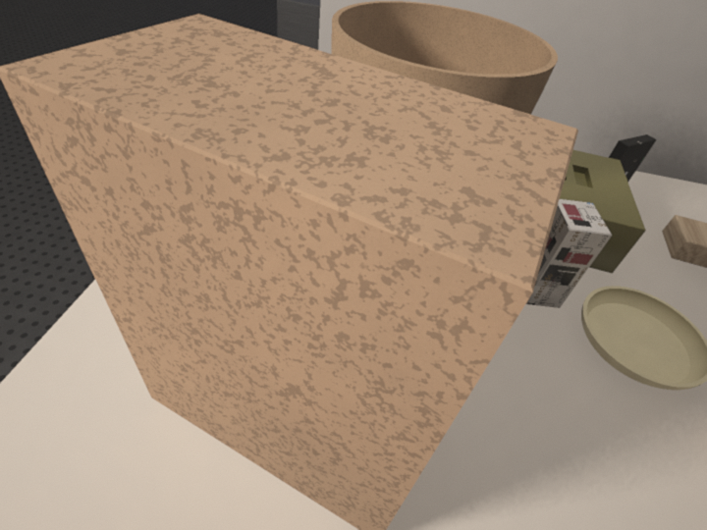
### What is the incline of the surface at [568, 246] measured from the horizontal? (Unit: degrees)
90°.

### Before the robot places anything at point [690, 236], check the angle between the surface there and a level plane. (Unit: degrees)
1°.

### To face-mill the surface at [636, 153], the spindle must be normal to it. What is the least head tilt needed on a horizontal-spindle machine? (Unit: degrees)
0°.

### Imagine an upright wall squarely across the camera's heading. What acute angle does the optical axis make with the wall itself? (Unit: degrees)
46°.

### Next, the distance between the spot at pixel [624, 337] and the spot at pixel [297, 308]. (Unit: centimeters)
31.7 cm.

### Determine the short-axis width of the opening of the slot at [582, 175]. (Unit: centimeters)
1.6 cm.

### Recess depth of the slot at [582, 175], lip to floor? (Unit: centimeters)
0.7 cm.

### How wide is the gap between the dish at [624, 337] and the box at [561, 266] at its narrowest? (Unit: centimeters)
1.2 cm.

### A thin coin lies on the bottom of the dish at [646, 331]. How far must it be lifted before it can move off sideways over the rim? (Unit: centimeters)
1.2 cm.

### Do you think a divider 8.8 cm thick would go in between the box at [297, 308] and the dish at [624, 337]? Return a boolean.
True

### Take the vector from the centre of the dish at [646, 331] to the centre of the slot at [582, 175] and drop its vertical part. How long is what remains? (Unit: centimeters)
16.0 cm.

